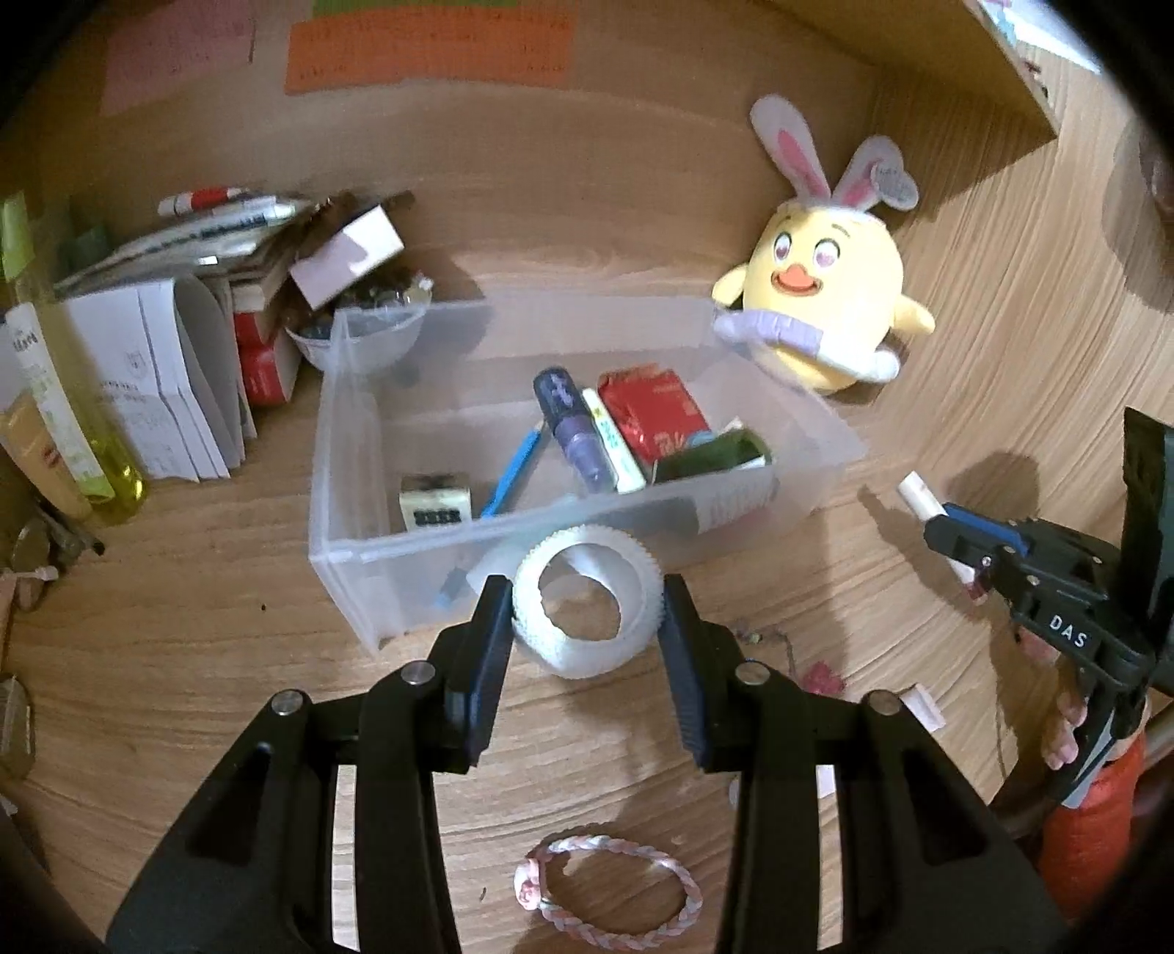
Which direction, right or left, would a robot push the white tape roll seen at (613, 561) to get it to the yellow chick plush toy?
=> right
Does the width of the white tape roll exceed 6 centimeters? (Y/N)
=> N
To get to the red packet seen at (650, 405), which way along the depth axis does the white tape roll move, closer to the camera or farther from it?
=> farther
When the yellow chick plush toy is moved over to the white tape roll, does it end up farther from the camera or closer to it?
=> closer
